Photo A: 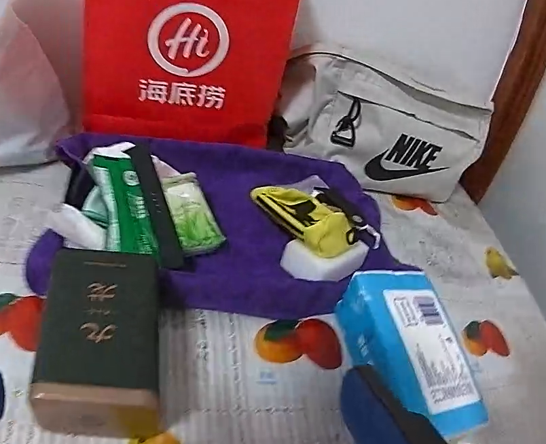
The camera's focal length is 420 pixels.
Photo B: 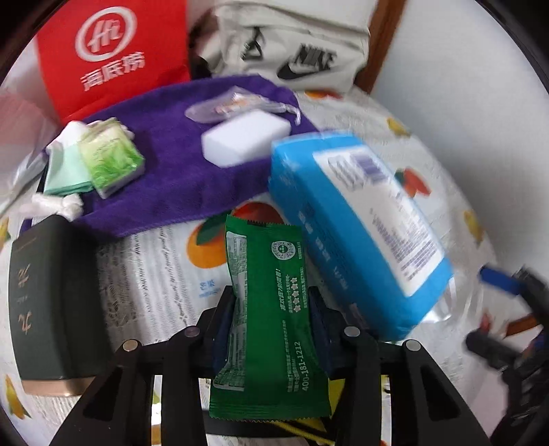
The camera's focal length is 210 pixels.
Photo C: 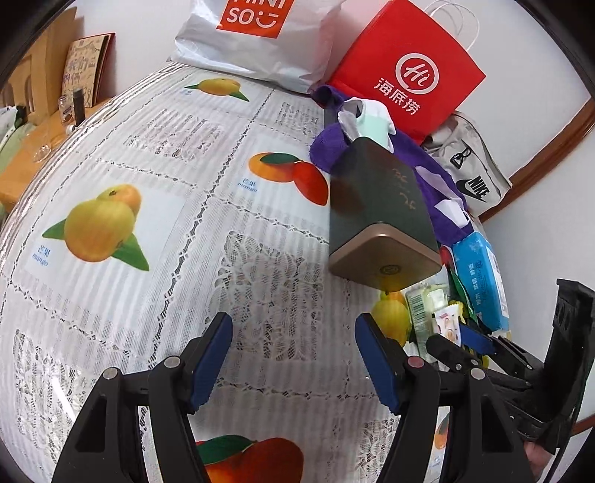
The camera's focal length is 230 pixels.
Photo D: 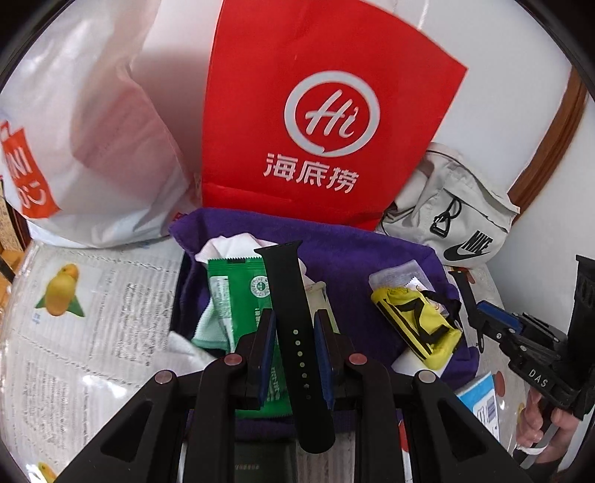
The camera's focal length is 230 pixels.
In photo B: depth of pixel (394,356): 6.3 centimetres.
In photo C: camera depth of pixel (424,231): 15.7 centimetres.
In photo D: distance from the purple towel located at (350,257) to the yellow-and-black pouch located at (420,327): 12.4 centimetres.
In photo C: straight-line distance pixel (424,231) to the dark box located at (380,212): 5.0 centimetres.
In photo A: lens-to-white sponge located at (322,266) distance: 38.1 centimetres.
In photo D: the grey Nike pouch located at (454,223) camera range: 27.8 centimetres.
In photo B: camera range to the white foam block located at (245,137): 17.2 centimetres.
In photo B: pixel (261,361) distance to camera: 8.9 centimetres.
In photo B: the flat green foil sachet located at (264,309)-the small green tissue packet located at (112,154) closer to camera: The flat green foil sachet.
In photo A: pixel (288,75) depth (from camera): 54.8 centimetres.
